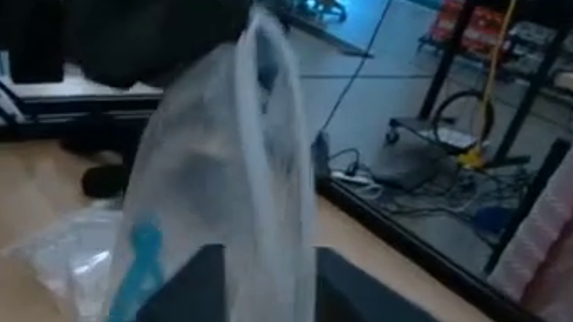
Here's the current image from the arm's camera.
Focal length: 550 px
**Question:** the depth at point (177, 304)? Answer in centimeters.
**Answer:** 8 cm

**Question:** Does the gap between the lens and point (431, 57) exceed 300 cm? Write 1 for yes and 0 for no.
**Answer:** 1

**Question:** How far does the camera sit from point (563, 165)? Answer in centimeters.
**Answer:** 103 cm

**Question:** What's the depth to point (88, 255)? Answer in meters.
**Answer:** 0.41 m

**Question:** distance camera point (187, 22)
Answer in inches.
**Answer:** 8 in

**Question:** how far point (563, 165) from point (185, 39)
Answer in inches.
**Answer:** 39 in

